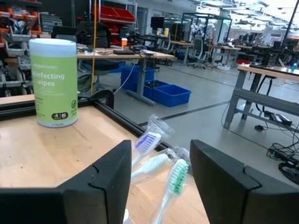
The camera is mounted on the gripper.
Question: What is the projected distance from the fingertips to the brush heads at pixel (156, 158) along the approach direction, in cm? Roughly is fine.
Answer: 8 centimetres along the approach axis.

